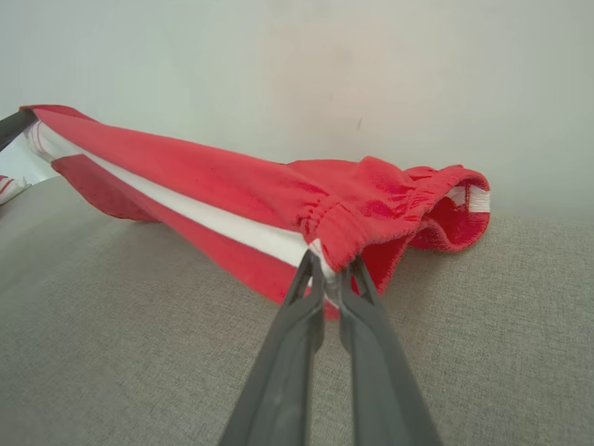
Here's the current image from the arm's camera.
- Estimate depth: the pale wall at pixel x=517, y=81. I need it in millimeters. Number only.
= 282
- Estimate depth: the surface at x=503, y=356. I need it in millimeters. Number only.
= 142
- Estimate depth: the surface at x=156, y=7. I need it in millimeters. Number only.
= 466
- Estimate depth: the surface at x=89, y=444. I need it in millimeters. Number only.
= 179
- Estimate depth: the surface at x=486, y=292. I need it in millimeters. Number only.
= 176
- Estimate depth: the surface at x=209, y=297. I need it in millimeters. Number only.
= 247
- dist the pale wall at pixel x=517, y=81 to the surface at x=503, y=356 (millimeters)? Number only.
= 261
